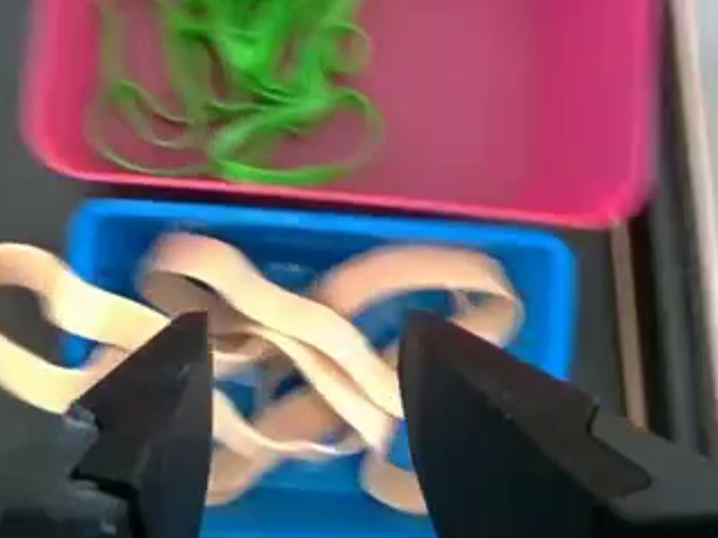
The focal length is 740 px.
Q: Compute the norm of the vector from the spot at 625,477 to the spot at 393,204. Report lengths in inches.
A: It comes to 6.3 in.
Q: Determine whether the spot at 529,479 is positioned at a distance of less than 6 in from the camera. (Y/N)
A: Y
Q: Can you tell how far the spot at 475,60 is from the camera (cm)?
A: Somewhere near 29.6 cm.
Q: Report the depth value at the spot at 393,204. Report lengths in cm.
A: It's roughly 22.3 cm from the lens.
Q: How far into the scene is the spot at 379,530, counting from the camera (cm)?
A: Estimated at 26.5 cm.
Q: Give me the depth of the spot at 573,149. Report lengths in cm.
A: Approximately 27.0 cm.
